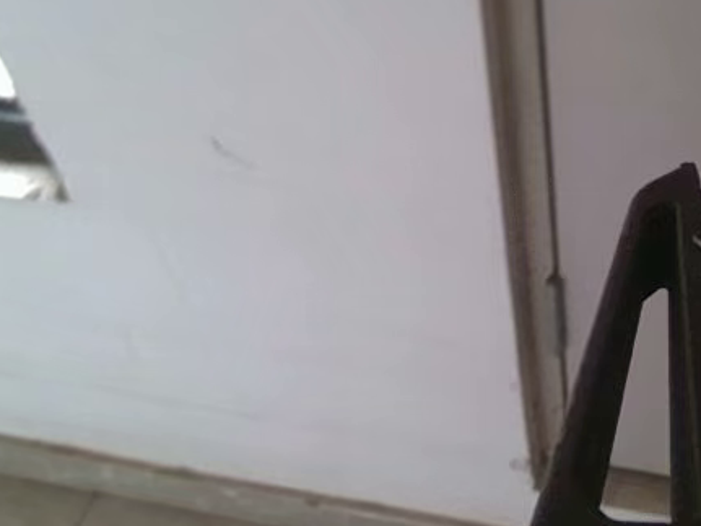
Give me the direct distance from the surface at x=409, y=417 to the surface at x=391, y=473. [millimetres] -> Roughly 113 mm
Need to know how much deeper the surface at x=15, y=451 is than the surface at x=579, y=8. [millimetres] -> Roughly 685 mm
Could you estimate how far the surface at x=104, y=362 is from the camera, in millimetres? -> Roughly 1186 mm
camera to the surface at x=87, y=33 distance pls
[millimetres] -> Roughly 844 mm
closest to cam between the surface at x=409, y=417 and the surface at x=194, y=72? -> The surface at x=194, y=72
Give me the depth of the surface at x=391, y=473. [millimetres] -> Roughly 1172 mm
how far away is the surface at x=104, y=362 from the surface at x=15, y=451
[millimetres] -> Roughly 276 mm
